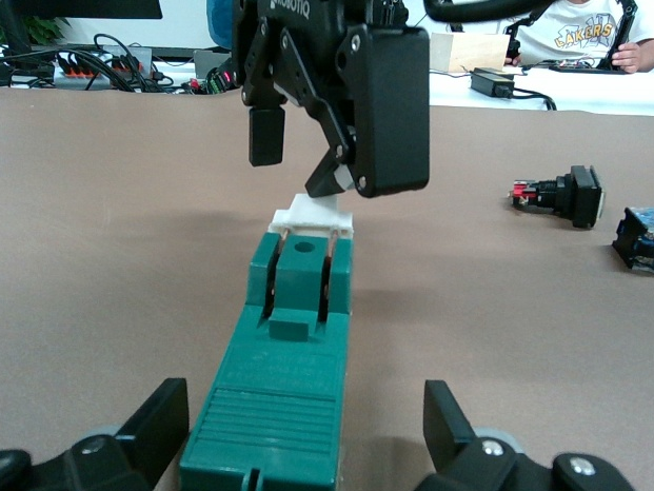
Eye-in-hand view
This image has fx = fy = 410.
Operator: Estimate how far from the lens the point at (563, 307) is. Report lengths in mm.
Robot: 223 mm
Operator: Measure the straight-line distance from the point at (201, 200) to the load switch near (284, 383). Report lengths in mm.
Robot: 225 mm
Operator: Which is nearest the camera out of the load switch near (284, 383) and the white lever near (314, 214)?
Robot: The load switch
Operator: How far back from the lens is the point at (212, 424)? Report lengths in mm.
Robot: 121 mm
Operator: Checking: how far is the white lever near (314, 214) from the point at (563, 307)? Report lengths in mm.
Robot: 148 mm
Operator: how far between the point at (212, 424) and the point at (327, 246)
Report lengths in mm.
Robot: 87 mm
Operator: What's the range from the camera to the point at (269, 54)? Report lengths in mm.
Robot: 212 mm
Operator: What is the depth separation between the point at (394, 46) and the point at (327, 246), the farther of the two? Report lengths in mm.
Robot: 25 mm
